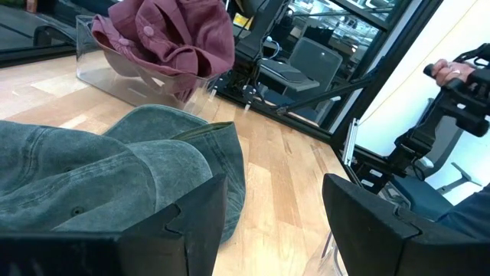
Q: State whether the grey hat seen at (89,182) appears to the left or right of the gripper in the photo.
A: Left
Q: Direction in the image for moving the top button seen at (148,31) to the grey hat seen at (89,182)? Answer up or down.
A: Down
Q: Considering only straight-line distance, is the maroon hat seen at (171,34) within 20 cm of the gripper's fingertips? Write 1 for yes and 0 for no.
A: 0
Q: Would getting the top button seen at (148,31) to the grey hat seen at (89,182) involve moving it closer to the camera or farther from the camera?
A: Closer
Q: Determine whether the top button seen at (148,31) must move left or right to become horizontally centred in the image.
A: Right
